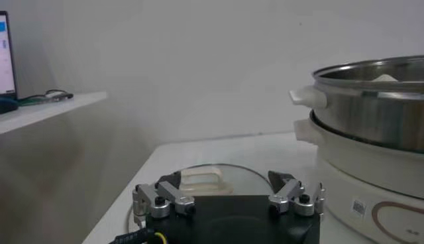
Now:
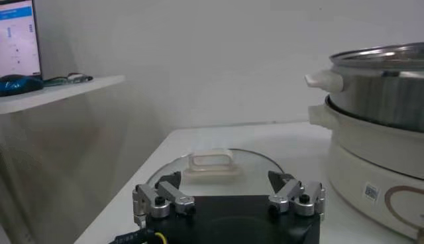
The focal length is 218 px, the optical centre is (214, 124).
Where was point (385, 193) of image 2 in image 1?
[372, 208]
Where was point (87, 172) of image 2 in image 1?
[68, 192]
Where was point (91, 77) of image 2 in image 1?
[71, 95]
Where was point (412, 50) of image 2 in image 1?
[387, 65]
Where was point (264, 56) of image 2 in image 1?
[248, 70]
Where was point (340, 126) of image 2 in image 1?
[326, 142]
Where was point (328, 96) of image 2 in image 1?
[313, 111]
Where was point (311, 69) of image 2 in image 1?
[293, 82]
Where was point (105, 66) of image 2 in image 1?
[86, 82]
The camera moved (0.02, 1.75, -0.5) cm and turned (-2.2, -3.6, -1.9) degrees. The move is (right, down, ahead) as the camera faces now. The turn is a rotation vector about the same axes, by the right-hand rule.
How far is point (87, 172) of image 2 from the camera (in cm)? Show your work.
Match in image 1: (68, 192)
Lens distortion: small
Corrected for the turn = (68, 192) rotated by (2.2, 3.6, 1.9) degrees = (87, 176)
Shift in y = 176 - 172 = 4 px, too small to triangulate
Depth: about 90.0 cm
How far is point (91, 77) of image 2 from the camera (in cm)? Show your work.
Match in image 1: (71, 95)
Lens distortion: small
Corrected for the turn = (71, 95) rotated by (2.2, 3.6, 1.9) degrees = (90, 83)
Shift in y = 83 - 77 = 6 px, too small to triangulate
Depth: about 58.6 cm
